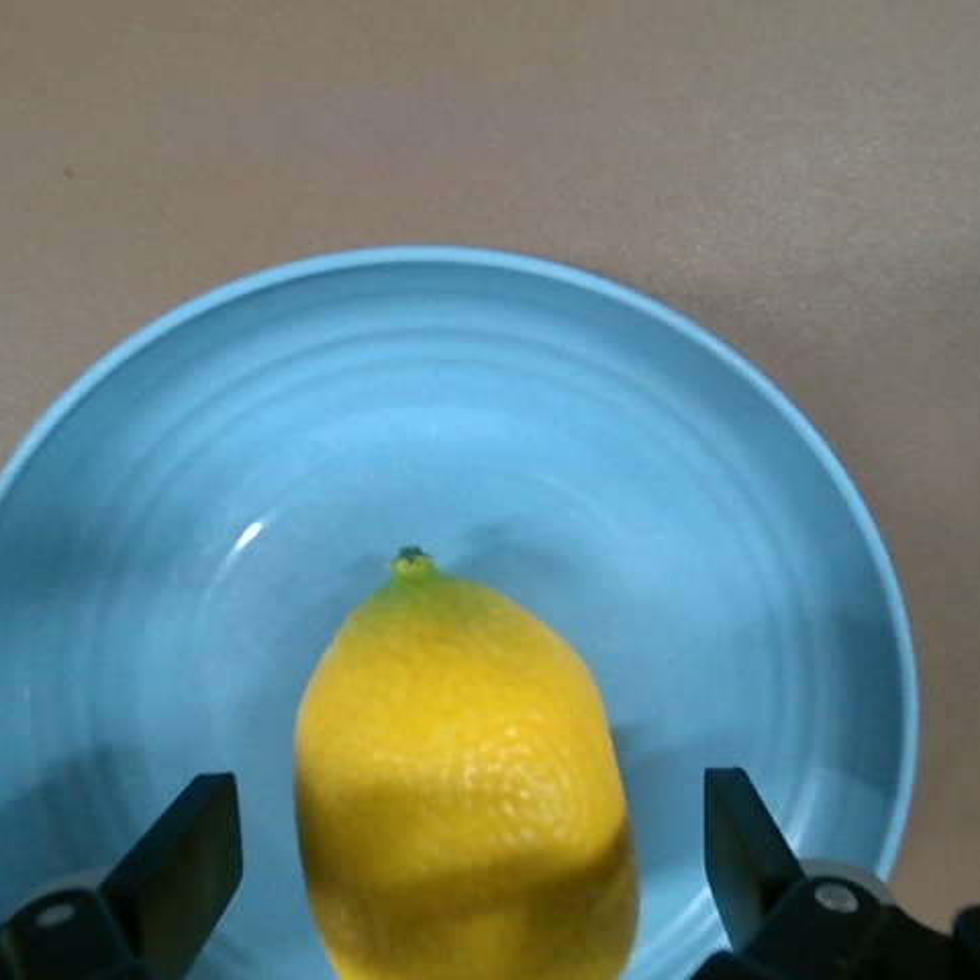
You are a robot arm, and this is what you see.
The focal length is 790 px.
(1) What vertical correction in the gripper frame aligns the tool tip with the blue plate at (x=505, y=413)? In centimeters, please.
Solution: Up by 7.6 cm.
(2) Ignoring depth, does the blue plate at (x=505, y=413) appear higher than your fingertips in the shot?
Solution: Yes.
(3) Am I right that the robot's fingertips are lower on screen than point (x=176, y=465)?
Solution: Yes.
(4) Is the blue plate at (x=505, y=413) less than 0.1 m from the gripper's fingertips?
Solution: Yes.
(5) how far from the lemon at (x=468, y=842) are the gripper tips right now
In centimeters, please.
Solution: Roughly 4.6 cm.
